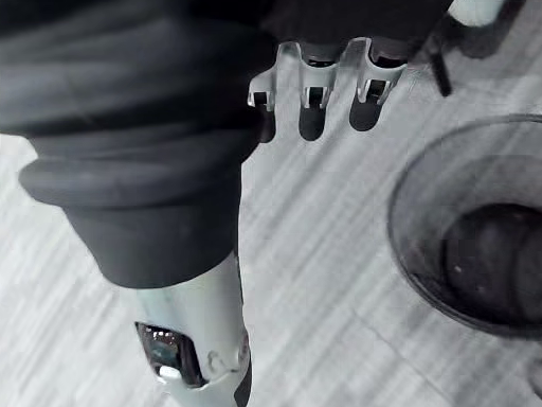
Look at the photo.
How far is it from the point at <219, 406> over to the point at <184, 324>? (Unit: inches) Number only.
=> 0.8
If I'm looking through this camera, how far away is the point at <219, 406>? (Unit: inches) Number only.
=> 2.6
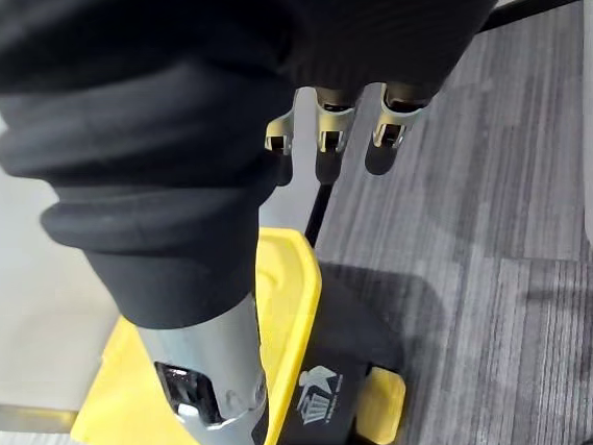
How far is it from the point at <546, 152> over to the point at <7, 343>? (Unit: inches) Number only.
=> 37.4
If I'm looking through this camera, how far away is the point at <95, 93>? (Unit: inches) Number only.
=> 1.7
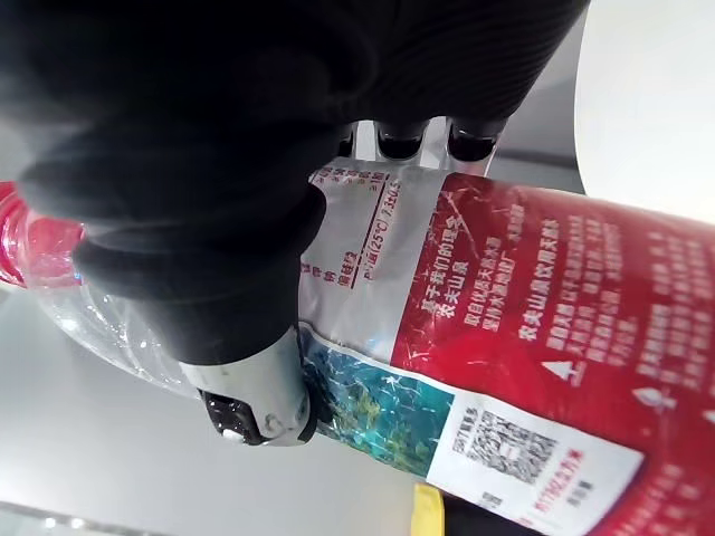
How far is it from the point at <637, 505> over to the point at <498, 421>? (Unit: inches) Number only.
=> 1.2
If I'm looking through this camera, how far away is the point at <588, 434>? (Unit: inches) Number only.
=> 2.6
